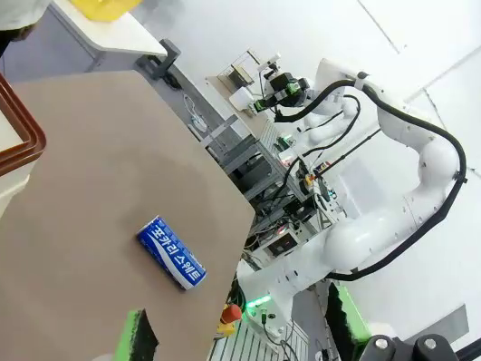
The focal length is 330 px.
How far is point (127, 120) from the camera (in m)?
0.730
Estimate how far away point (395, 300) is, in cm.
321.0
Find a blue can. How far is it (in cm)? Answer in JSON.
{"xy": [157, 236], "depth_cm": 52.8}
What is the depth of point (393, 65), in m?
3.218
